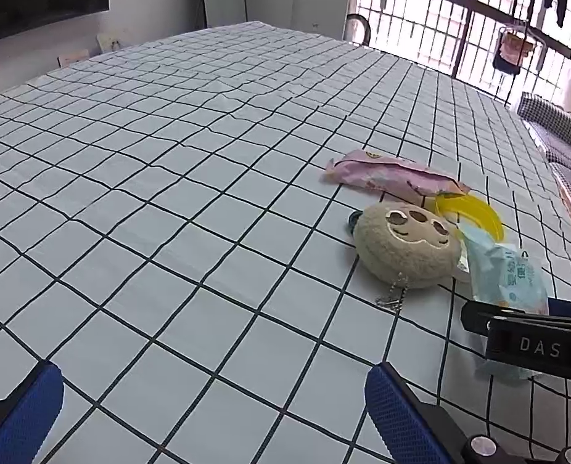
Input: depth check: pixel (455, 37) beyond pixel (462, 212)?
Output: Yes.
Input: Compute the depth of pixel (274, 162) in camera coordinates. Reply in plain English.
Output: Looking through the camera, pixel (274, 162) is about 0.350 meters away.
Input: Can you tell how far pixel (410, 333) is from the camera? Reply in plain English.
Output: The distance between the camera and pixel (410, 333) comes out to 0.222 meters.
